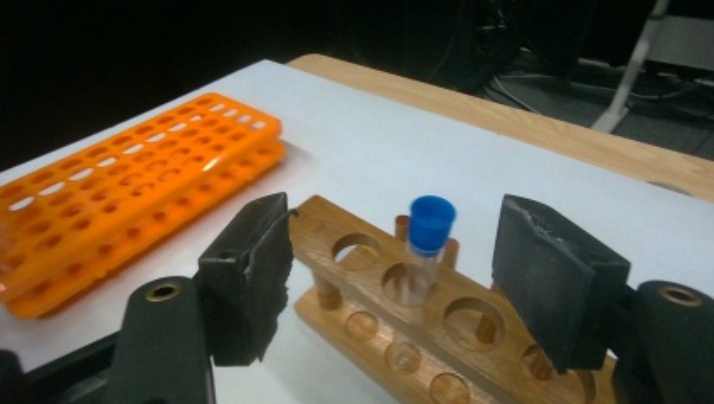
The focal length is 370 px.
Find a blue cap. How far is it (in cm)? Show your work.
Location: (431, 217)
Endpoints: (428, 255), (435, 195)
Size in pixels = sqrt((435 - 428)^2 + (255 - 195)^2) = 60 px
True size ≈ 2.2 cm
Depth = focal length * true size / size in pixels = 370 * 2.2 / 60 = 13.6 cm
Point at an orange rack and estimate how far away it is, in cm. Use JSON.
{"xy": [90, 209], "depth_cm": 26.8}
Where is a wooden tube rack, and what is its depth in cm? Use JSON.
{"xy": [479, 362], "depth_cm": 12.8}
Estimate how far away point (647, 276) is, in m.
0.24
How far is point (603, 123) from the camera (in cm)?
142.6
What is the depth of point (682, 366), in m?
0.05
